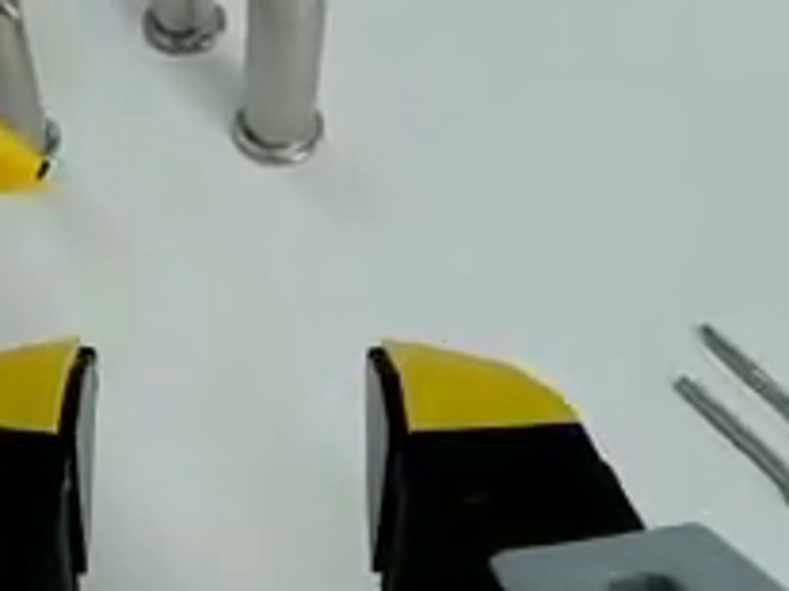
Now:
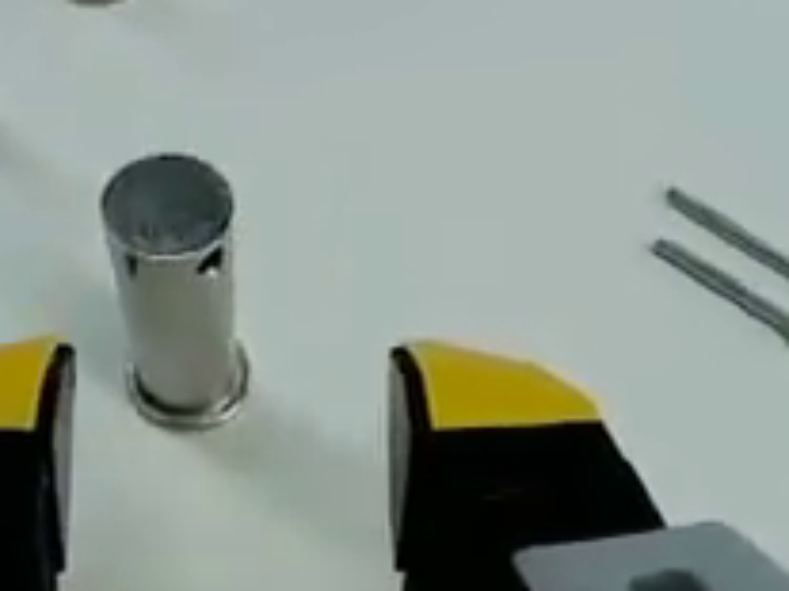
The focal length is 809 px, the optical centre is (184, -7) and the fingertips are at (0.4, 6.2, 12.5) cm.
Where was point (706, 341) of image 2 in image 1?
[713, 482]
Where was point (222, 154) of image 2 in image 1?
[280, 220]
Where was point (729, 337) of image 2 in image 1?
[735, 484]
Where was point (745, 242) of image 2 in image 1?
[766, 388]
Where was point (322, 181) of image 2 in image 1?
[373, 259]
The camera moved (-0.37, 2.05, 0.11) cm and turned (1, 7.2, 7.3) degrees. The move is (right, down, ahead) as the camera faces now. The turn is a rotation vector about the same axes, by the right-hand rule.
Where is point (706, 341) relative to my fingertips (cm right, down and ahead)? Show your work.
Match in image 1: (713, 482)
Lens distortion: too large to triangulate
Estimated depth ≈ 14.4 cm
Right of the camera ≈ 11.9 cm
Down from the camera ≈ 8.0 cm
Offset = (right, down, depth) - fingertips = (11.9, 8.0, 14.4) - (0.4, 6.2, 12.5) = (11.5, 1.8, 1.9) cm
Between the fingers? no
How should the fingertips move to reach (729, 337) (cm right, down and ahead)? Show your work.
Match in image 1: (735, 484)
Lens distortion: too large to triangulate
Estimated depth ≈ 14.3 cm
Right of the camera ≈ 12.6 cm
Down from the camera ≈ 8.0 cm
Offset = (right, down, depth) - fingertips = (12.6, 8.0, 14.3) - (0.4, 6.2, 12.5) = (12.2, 1.8, 1.8) cm
Between the fingers? no
